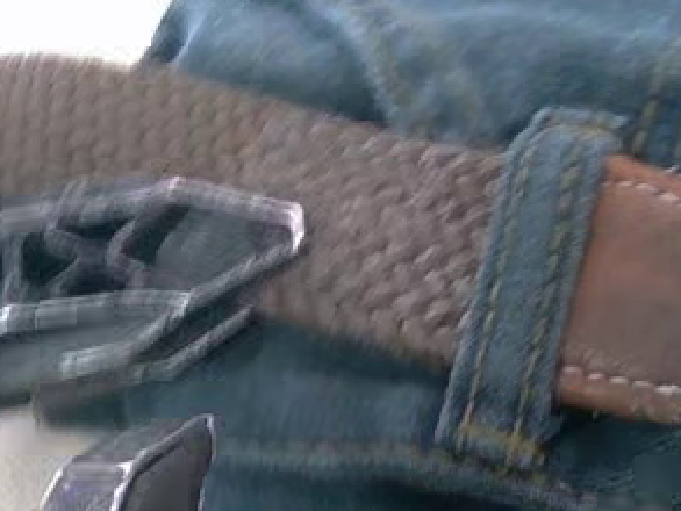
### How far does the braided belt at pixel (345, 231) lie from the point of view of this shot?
From the viewpoint of this photo, the braided belt at pixel (345, 231) is 0.129 m away.

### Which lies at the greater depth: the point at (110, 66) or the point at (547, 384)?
Of the two, the point at (110, 66) and the point at (547, 384), the farther is the point at (110, 66).

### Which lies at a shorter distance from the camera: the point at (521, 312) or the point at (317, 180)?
In the comparison between the point at (521, 312) and the point at (317, 180), the closer to the camera is the point at (521, 312).

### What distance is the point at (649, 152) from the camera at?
The estimated depth of the point at (649, 152) from the camera is 0.126 m.

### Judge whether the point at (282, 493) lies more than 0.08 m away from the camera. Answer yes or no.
Yes.

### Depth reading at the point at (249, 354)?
The distance from the camera to the point at (249, 354) is 0.137 m.

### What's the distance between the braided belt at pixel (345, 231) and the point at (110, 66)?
The distance separating the braided belt at pixel (345, 231) and the point at (110, 66) is roughly 0.054 m.

